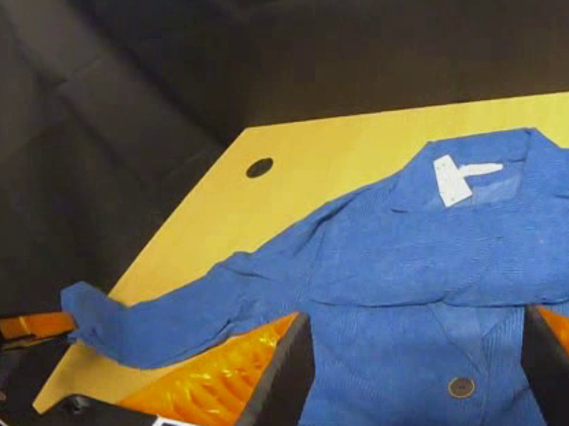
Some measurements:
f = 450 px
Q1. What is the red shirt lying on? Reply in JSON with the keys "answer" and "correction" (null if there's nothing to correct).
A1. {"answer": "a yellowish table-like surface", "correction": "The shirt is blue, not red."}

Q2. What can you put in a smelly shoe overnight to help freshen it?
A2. Baking soda

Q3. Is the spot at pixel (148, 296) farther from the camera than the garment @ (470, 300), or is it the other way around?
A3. spot at pixel (148, 296)

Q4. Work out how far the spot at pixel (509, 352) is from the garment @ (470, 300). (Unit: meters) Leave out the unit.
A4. 0.077

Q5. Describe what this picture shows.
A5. A blue long-sleeved garment with a white tag at its collar lies on a yellowish surface with dark material behind it, seen from a camera beside orange and black gripper parts.

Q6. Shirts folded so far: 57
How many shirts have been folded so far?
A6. 57 shirts

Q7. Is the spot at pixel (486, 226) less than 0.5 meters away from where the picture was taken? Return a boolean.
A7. true

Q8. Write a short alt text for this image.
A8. A blue garment spread on a yellowish tabletop, with orange and black gripper fingers at the edges.

